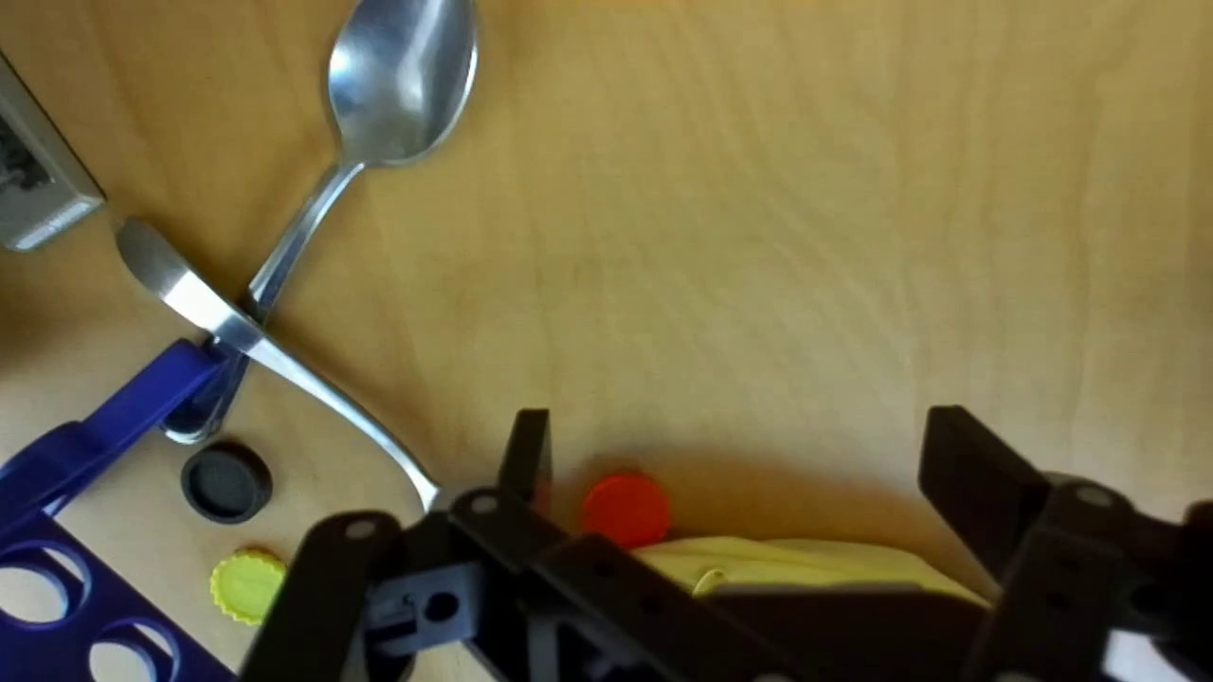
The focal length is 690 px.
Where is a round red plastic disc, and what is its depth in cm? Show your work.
Location: (625, 511)
Opposite edges: (582, 510), (669, 510)
Apparent span = 669 - 582 = 87 px
Physical span ≈ 3.2 cm
Distance = focal length · physical span / apparent span = 690 · 3.2 / 87 = 25.4 cm
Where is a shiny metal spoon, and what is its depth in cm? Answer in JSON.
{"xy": [402, 84], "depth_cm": 21.1}
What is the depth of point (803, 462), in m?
0.247
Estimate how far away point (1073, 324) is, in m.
0.225
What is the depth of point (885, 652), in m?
0.085
